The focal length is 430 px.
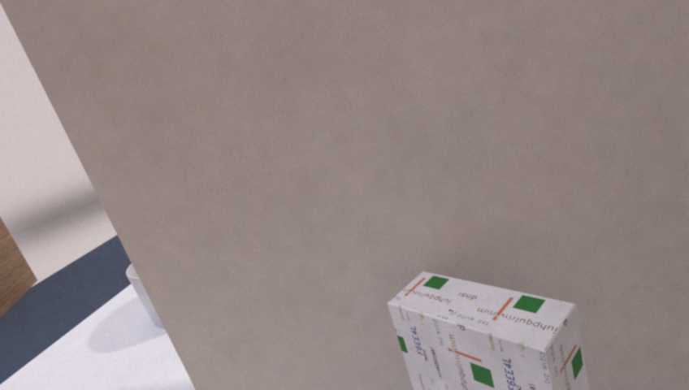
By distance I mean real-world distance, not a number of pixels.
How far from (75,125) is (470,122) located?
26.6cm

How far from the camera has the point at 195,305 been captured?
341mm

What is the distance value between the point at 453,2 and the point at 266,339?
0.274 m

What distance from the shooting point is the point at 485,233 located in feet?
0.935

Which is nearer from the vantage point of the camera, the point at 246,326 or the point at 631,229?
the point at 631,229

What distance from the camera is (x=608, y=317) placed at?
29.4cm

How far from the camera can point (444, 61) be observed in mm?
251

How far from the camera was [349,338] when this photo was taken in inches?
13.03

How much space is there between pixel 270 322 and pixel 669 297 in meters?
0.278

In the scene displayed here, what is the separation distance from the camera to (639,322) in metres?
0.292

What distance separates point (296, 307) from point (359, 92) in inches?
6.62

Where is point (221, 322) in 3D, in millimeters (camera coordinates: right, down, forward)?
(-98, 102, 344)

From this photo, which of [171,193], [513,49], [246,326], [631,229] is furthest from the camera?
[246,326]

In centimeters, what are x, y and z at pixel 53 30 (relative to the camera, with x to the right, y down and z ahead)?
(-18.8, -10.6, 27.8)

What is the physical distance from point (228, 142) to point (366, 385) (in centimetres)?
21.8

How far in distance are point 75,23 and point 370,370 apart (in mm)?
319

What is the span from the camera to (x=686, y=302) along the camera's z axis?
11.10 inches

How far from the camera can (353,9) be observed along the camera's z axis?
248 millimetres

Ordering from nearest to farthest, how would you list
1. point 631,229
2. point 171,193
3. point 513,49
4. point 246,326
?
1. point 513,49
2. point 631,229
3. point 171,193
4. point 246,326

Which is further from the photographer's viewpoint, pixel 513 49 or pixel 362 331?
pixel 362 331

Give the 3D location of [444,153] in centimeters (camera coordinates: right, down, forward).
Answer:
(6.2, -2.6, 27.0)

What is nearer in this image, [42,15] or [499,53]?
[499,53]

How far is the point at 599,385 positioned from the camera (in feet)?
1.030
